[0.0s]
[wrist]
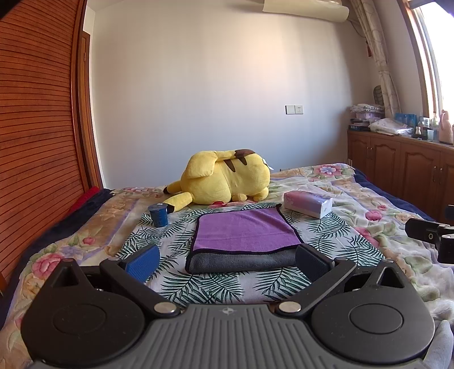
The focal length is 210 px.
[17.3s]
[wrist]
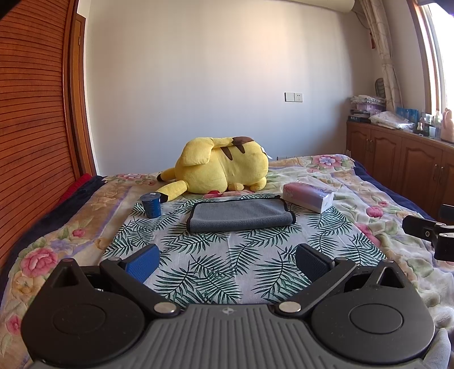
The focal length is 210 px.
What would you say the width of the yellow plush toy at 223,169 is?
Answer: Approx. 0.221 m.
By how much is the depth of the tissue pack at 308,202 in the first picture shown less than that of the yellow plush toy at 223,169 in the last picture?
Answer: 0.185 m.
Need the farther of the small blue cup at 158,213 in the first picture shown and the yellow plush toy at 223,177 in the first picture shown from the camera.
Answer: The yellow plush toy.
